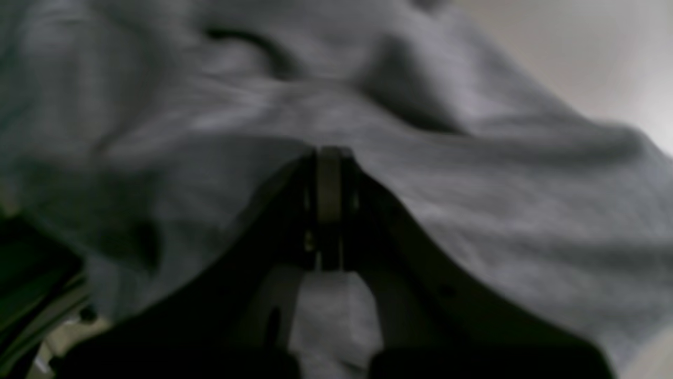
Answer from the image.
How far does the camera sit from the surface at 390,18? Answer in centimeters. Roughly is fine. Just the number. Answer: 13
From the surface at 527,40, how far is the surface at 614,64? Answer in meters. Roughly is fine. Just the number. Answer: 0.04
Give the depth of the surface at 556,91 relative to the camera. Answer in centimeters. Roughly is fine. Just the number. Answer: 14
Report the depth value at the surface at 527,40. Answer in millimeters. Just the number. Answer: 133
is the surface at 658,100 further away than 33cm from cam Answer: nope
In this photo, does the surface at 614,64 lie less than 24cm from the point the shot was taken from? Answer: yep
